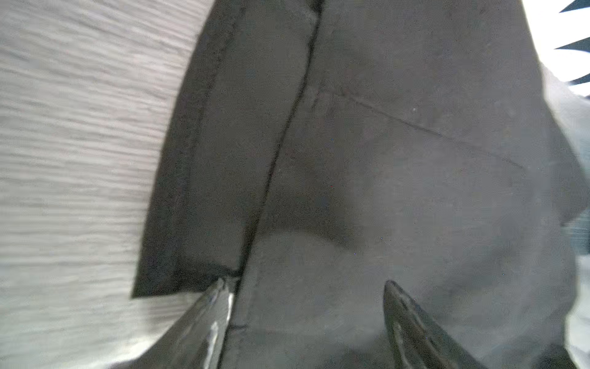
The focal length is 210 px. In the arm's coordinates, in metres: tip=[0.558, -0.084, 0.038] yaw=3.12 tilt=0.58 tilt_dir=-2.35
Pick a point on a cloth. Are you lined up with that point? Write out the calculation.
Cloth: at (367, 155)
Where the gripper would land: (285, 275)
Offset right in the picture ≈ 0.039 m
Offset up in the picture ≈ 0.060 m
Picture right, in the arm's axes = (cos(yaw), sin(yaw)) = (cos(3.12), sin(3.12)) = (-1.000, 0.022)
Picture up, in the arm's axes = (-sin(yaw), cos(yaw)) = (-0.022, -1.000)
Move = offset right × picture right + offset up × picture up = 0.039 × (-1.000, 0.022) + 0.060 × (-0.022, -1.000) = (-0.040, -0.059) m
New position = tip + move = (0.558, -0.084) + (-0.040, -0.059) = (0.518, -0.143) m
Length of the move = √((-0.040)² + (-0.059)²) = 0.071 m
Lined up (within 0.02 m)? 0.071 ≥ 0.02, so no
